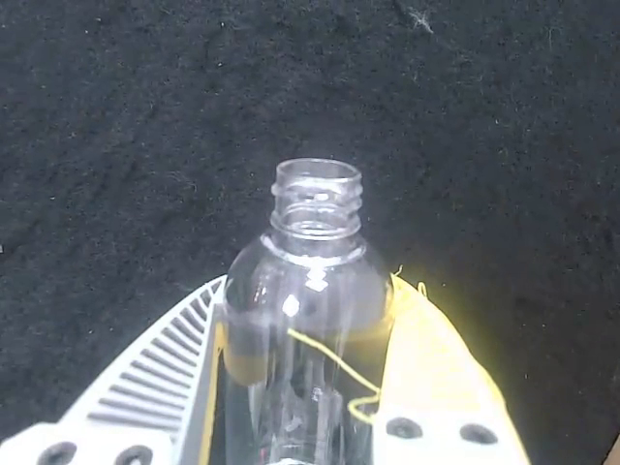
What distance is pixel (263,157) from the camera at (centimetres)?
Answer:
18.5 centimetres from the camera.
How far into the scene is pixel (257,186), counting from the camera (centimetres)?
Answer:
Somewhere near 18.1 centimetres.
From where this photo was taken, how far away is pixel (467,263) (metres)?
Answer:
It's 0.187 metres away.
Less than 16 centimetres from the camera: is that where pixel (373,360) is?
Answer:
yes
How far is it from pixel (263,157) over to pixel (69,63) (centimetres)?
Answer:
About 8.9 centimetres, straight-line.
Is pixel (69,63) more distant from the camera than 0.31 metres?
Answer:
no
